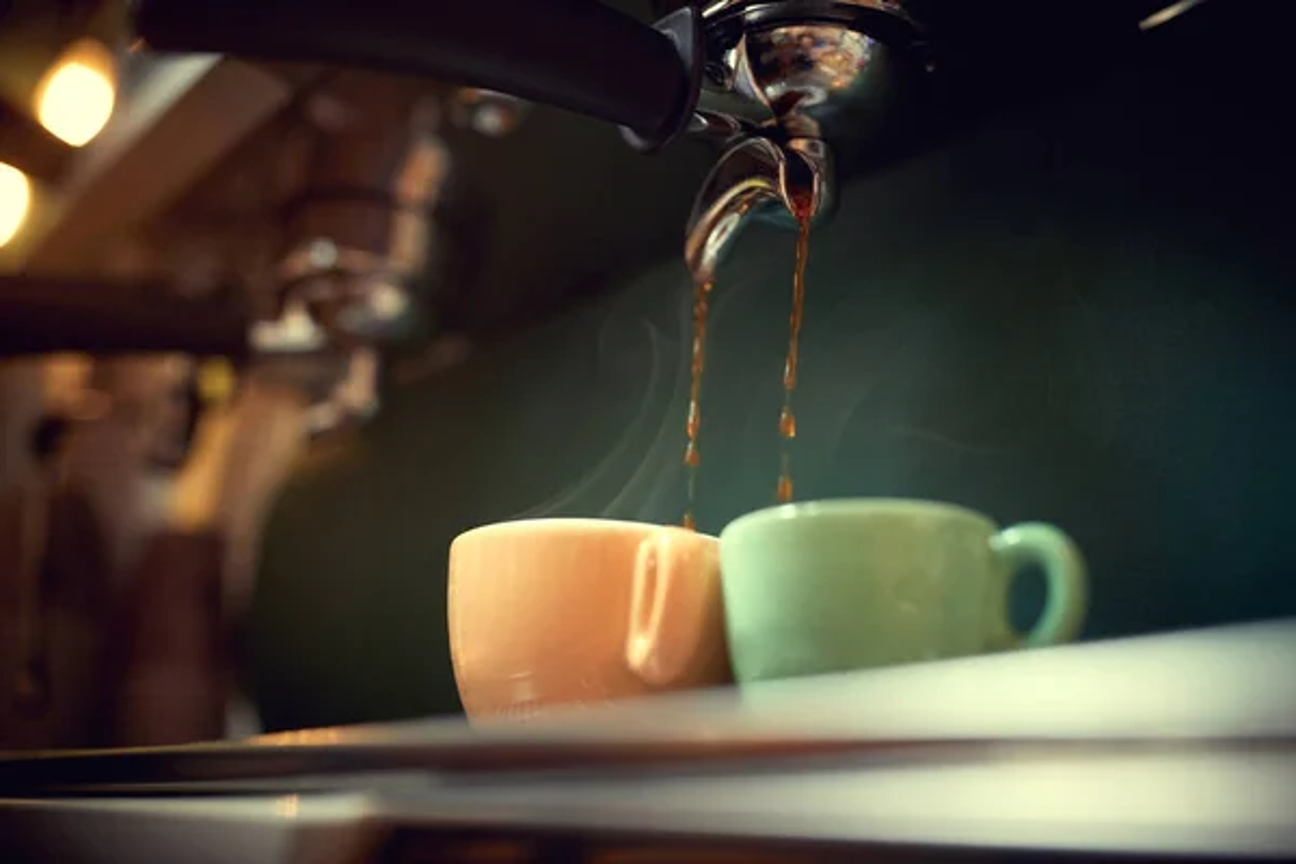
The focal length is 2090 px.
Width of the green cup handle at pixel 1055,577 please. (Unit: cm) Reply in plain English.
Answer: Measured across, the green cup handle at pixel 1055,577 comes to 1.9 centimetres.
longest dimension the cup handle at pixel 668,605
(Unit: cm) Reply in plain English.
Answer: Measured end to end, the cup handle at pixel 668,605 is approximately 3.8 centimetres.
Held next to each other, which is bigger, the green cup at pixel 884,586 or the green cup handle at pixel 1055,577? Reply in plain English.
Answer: Comparing the real dimensions of the green cup at pixel 884,586 and the green cup handle at pixel 1055,577, the bigger is the green cup.
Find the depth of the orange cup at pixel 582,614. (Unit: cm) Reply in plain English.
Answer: Measured from the camera, the orange cup at pixel 582,614 is 49.7 centimetres away.
